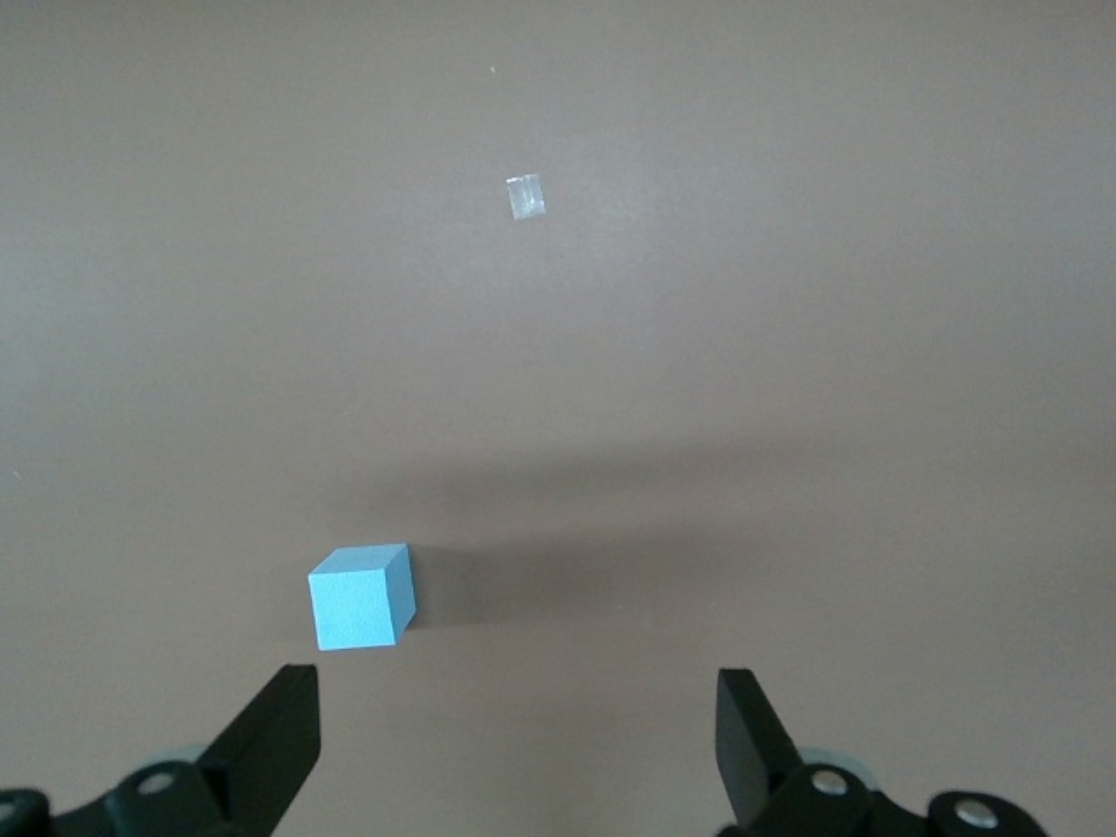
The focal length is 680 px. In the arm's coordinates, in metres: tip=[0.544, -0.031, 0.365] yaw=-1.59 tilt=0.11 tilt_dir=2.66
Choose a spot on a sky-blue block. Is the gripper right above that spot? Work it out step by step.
Sky-blue block: pixel (360, 598)
Going straight down, the gripper lands at: (573, 418)
Offset right in the image ≈ -0.156 m
Offset up in the image ≈ -0.120 m
Image right, in the arm's axes = (cos(yaw), sin(yaw)) = (cos(-1.59), sin(-1.59)) = (-0.019, -1.000)
Image up, in the arm's axes = (-sin(yaw), cos(yaw)) = (1.000, -0.019)
Move = offset right · image right + offset up · image up = -0.156 · (-0.019, -1.000) + (-0.120) · (1.000, -0.019) = (-0.117, 0.158) m
Target = tip + move = (0.544, -0.031) + (-0.117, 0.158) = (0.427, 0.127) m
Length of the move = √((-0.117)² + 0.158²) = 0.197 m
Lined up (within 0.02 m)? 0.197 ≥ 0.02, so no
